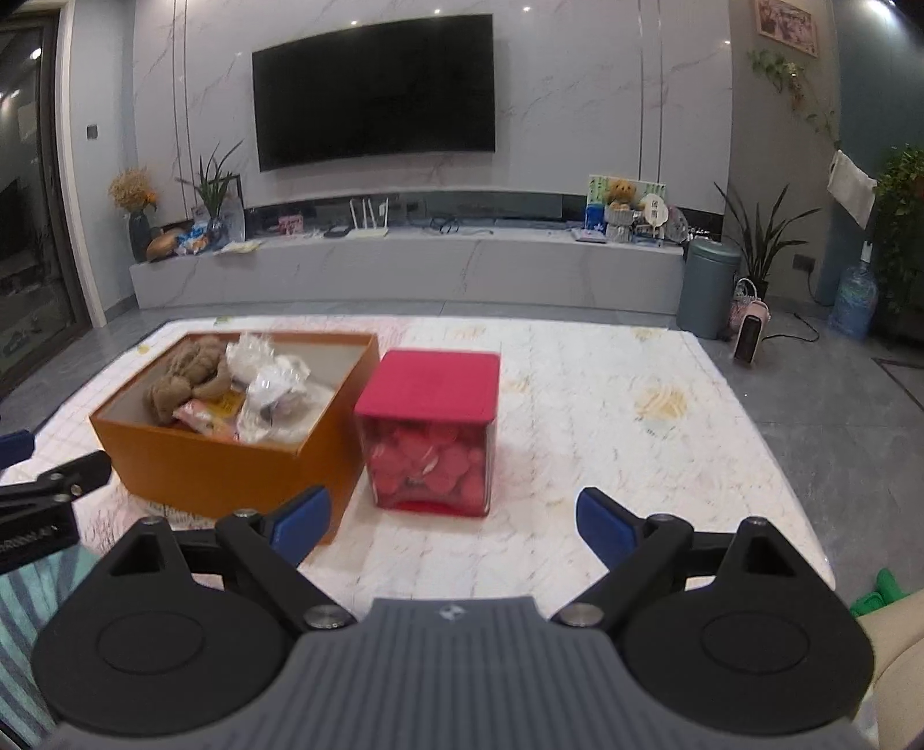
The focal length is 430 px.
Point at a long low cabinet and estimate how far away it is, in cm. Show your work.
Location: (405, 269)
Opposite edges: (407, 301), (408, 231)
Size in the image = √((408 - 407)² + (301 - 231)²) = 70 px
Actual size ≈ 32.6 cm
Depth = focal length · actual size / size in the image = 430 · 32.6 / 70 = 200.3 cm
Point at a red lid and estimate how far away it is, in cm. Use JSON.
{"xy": [430, 386], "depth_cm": 38.2}
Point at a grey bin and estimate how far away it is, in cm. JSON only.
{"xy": [708, 286], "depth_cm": 153.7}
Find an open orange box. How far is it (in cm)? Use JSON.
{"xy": [220, 468], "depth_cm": 33.0}
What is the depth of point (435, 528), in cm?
38.8
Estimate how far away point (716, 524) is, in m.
0.368
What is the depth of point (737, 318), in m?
1.594
